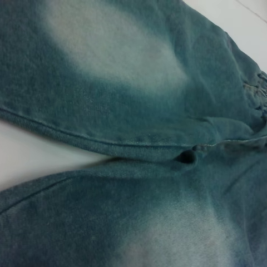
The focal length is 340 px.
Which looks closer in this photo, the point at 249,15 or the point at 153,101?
the point at 153,101

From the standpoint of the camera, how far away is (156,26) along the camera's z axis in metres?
0.376

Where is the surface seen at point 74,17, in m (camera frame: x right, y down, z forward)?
(-0.049, -0.096, 0.278)

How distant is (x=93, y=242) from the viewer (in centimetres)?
21.8

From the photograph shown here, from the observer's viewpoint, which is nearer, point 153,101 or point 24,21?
point 24,21

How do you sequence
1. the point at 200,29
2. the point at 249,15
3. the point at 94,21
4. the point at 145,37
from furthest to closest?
1. the point at 249,15
2. the point at 200,29
3. the point at 145,37
4. the point at 94,21

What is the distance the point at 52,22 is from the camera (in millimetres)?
255

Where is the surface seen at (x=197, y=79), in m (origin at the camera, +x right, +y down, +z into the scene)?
(0.076, -0.064, 0.408)

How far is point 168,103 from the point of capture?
0.347 metres

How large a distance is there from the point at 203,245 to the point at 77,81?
18.5cm

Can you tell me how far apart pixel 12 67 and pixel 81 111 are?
0.058 metres

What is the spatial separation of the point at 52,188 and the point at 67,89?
0.254 ft

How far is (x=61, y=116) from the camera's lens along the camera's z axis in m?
0.231

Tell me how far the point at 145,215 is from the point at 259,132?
9.20 inches

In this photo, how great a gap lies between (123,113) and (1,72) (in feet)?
0.362

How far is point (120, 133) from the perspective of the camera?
0.852 ft

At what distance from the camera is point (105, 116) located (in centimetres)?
26.6

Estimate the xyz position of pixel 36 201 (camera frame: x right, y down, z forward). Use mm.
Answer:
(-55, 39, 191)

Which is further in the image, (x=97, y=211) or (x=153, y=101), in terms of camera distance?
(x=153, y=101)

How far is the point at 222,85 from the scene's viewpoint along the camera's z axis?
1.457 ft

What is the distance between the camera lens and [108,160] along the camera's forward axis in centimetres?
25.4

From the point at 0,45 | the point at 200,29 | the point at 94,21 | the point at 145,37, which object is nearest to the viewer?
the point at 0,45

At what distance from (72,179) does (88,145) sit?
31mm
